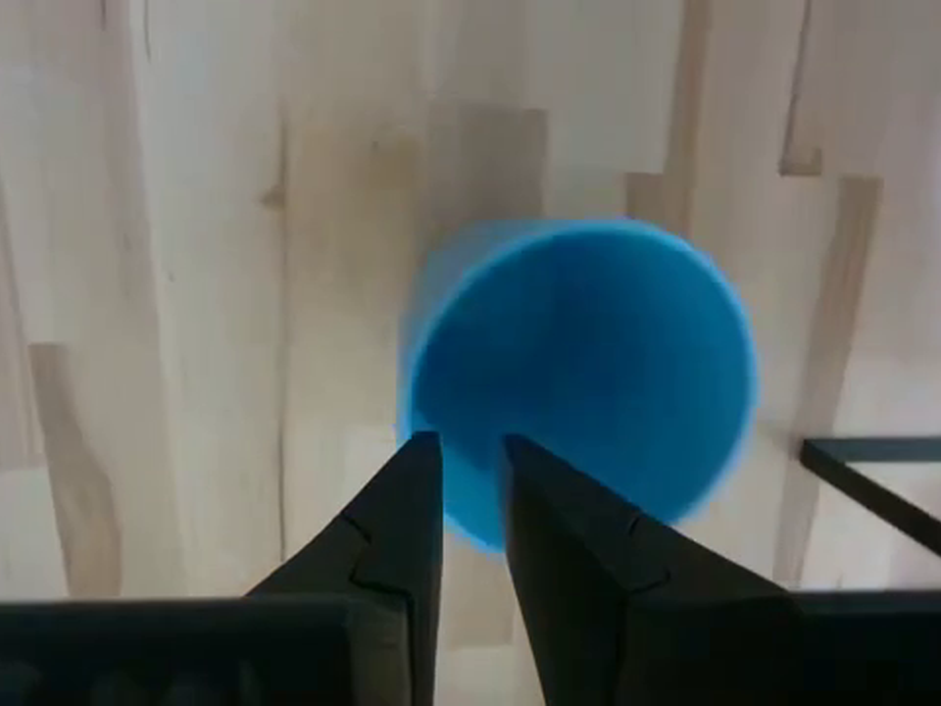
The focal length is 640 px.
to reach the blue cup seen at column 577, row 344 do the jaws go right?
Yes
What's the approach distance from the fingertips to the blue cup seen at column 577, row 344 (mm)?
109
